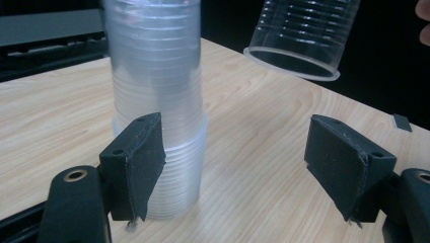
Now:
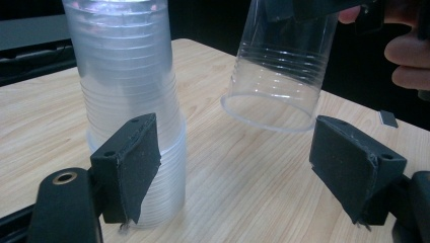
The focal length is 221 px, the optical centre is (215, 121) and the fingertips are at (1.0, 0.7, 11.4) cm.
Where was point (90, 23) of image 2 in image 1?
[128, 13]
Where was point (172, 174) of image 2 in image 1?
[190, 168]
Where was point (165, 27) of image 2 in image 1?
[196, 22]
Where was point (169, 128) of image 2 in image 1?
[193, 120]
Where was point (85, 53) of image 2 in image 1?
[120, 42]
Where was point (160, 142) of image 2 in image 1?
[182, 135]
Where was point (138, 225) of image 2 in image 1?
[154, 216]
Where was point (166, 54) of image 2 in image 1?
[196, 47]
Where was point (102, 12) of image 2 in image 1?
[140, 3]
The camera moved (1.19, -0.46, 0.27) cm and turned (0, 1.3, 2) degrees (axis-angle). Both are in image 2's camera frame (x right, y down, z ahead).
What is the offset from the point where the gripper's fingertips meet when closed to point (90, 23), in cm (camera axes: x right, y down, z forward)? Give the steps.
Same point in image 1: (128, 13)
Lens distortion: small
With the camera's turn undone = (128, 13) rotated by (0, -1.3, -2) degrees = (118, 15)
Parallax in x = 118 − 90 = 28 px
Pixels from centre = 118 − 215 = -97 px
Depth = (focal length × move right − pixels from centre × move ahead) / parallax = (221 × 1.19 − (-97) × 0.27) / 28 = (262.99 − (-26.19)) / 28 = 289.18 / 28 = 10.3 cm
Right of the camera = (x − centre x) × depth / focal length = (90 − 215) × 10.3 / 221 = -5.8 cm
Down from the camera = (y − centre y) × depth / focal length = (23 − 121) × 10.3 / 221 = -4.6 cm
From the fingertips = (right, down, depth) − fingertips = (-5.8, -4.6, 10.3) − (1.0, 0.7, 11.4) = (-6.8, -5.3, -1.1) cm
Between the fingers? no
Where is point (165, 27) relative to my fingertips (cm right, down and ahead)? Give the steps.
Same point in image 1: (196, 22)
Lens distortion: small
With the camera's turn undone = (196, 22) rotated by (0, -1.3, -2) degrees = (187, 23)
Parallax in x = 187 − 165 = 22 px
Pixels from centre = 187 − 215 = -28 px
Depth = (focal length × move right − pixels from centre × move ahead) / parallax = (221 × 1.19 − (-28) × 0.27) / 22 = (262.99 − (-7.56)) / 22 = 270.55 / 22 = 12.3 cm
Right of the camera = (x − centre x) × depth / focal length = (165 − 215) × 12.3 / 221 = -2.8 cm
Down from the camera = (y − centre y) × depth / focal length = (27 − 121) × 12.3 / 221 = -5.2 cm
From the fingertips = (right, down, depth) − fingertips = (-2.8, -5.2, 12.3) − (1.0, 0.7, 11.4) = (-3.8, -5.9, 0.9) cm
Between the fingers? no
